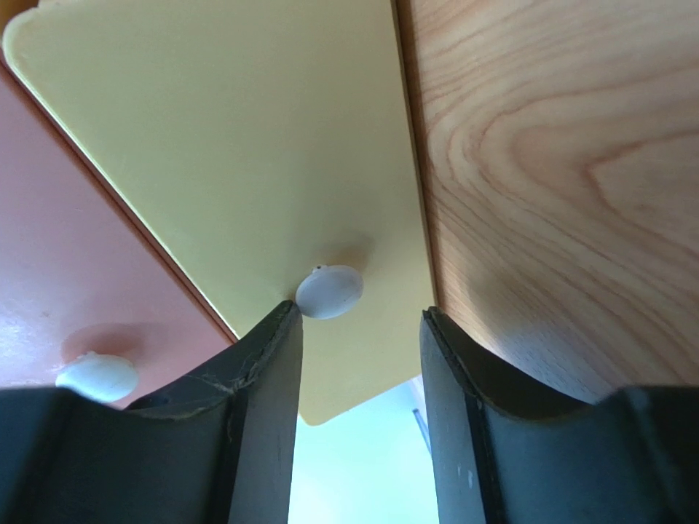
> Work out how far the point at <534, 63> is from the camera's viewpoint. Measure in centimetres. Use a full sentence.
The point at <534, 63> has a depth from the camera of 6.4 centimeters.
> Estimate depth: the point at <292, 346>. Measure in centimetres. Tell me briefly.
The point at <292, 346> is at a depth of 10.7 centimeters.
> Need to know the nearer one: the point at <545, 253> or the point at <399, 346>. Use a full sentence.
In the comparison between the point at <545, 253> and the point at <399, 346>, the closer to the camera is the point at <545, 253>.
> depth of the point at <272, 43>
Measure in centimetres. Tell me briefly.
The point at <272, 43> is at a depth of 9.4 centimeters.
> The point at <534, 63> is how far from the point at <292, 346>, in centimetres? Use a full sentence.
From the point at <292, 346> to the point at <534, 63> it is 7.4 centimeters.
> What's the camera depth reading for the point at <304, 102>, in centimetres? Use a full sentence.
Looking through the camera, the point at <304, 102> is about 10.5 centimeters away.
